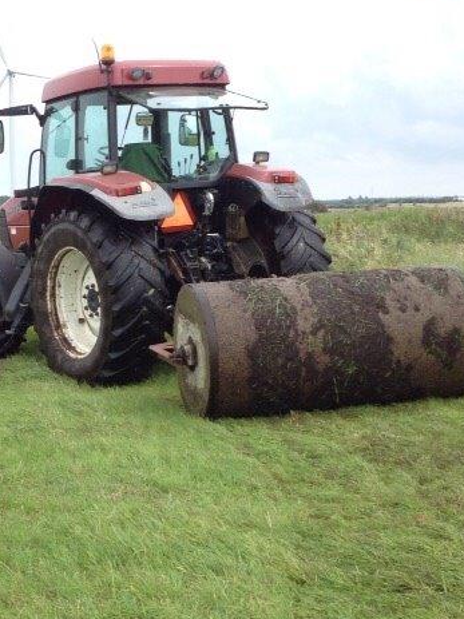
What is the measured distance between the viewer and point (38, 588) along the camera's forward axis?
341 centimetres

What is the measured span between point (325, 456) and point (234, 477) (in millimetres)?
690

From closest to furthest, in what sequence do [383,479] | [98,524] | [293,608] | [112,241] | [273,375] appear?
[293,608], [98,524], [383,479], [273,375], [112,241]

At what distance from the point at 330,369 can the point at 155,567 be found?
271 centimetres

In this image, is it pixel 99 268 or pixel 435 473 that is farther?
pixel 99 268

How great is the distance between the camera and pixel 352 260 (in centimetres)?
1440

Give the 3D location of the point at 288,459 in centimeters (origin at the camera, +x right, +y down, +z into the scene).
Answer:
(28, 76, 527)

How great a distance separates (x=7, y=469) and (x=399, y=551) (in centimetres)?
202

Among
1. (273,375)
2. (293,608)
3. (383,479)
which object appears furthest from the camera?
(273,375)

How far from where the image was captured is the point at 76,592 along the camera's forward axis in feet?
11.1

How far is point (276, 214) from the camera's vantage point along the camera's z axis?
812 cm

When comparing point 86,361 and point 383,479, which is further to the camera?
point 86,361

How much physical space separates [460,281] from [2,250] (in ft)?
13.5

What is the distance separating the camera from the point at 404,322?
628cm

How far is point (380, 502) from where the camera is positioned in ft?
15.0

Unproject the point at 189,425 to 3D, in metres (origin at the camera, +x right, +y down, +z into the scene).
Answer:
(-0.25, 0.67, 5.95)

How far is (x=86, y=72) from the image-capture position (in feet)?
26.6

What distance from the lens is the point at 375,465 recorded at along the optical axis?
16.8 ft

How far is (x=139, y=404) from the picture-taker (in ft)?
21.8

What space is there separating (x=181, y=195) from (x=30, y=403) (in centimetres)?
215

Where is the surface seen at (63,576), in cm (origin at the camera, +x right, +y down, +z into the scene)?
(-58, 92, 350)

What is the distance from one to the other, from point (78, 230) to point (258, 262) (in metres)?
1.47
